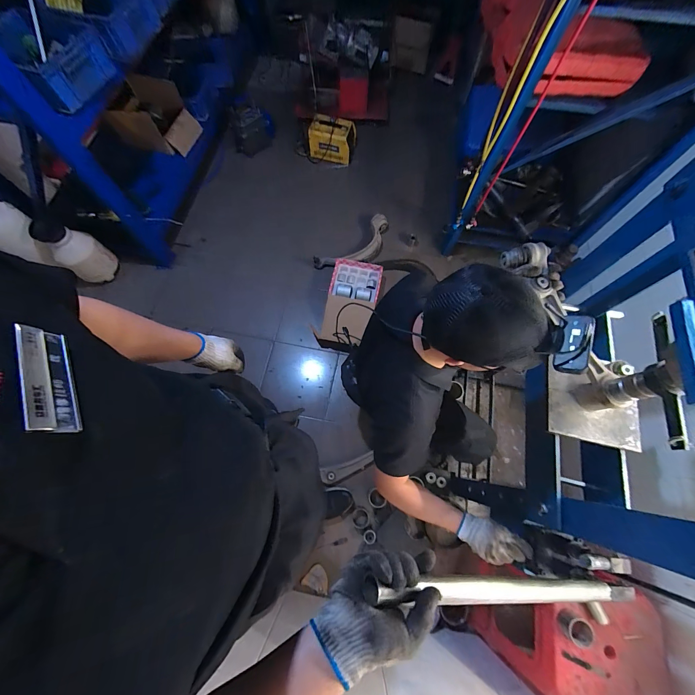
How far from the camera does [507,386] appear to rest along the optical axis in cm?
130.1

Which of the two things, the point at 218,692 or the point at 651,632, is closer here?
the point at 218,692

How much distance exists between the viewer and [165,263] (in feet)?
5.190

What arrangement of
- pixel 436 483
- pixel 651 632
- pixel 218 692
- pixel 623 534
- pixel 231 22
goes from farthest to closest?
pixel 231 22
pixel 436 483
pixel 651 632
pixel 623 534
pixel 218 692

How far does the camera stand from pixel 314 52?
1610 mm

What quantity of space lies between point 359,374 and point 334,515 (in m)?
0.577

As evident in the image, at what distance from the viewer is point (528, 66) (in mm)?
818

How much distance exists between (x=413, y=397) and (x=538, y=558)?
48.5 centimetres

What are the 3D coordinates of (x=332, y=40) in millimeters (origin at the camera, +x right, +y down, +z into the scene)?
(-80, -1591, 1576)

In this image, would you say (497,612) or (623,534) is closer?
(623,534)

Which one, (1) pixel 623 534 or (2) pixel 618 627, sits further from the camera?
(2) pixel 618 627

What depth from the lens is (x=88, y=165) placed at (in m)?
1.087

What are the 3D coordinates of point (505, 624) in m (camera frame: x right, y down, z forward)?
(0.461, 0.806, 0.886)

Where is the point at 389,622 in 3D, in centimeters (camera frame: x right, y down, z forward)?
(4.7, 30.6, 33.8)

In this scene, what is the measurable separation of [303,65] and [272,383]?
170.5 centimetres

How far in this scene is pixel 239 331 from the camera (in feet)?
4.890

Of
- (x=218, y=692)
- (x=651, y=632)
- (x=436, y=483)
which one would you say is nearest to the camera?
(x=218, y=692)

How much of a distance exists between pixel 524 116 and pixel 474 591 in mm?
1238

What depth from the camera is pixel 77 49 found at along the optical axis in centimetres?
101.5

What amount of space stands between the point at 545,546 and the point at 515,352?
0.528 m

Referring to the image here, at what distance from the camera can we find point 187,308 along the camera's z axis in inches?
64.08

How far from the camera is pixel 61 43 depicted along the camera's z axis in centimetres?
101.1

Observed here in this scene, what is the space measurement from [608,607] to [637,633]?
2.72 inches
